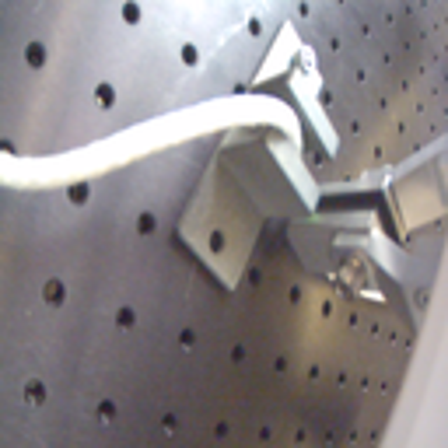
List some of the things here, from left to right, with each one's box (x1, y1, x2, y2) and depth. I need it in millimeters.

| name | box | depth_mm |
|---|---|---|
| white cable | [0, 94, 301, 189] | 89 |
| metal bracket | [178, 21, 340, 290] | 131 |

